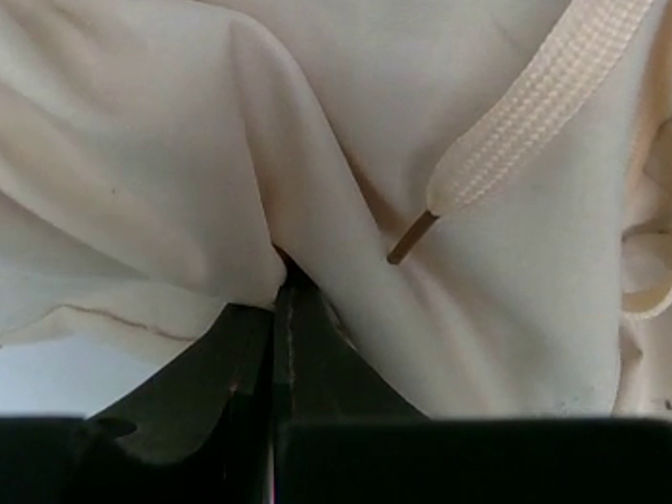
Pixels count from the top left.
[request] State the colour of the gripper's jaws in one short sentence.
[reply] The gripper's jaws are black.
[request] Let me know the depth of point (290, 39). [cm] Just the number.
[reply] 12.6
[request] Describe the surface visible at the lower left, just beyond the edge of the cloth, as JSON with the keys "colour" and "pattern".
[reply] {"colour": "white", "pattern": "plain"}
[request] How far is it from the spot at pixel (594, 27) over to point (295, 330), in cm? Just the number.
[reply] 6.3
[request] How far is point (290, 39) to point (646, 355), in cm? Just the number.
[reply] 8.6
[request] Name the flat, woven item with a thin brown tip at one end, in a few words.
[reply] a braided cord
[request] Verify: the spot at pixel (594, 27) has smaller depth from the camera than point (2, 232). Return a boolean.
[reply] true
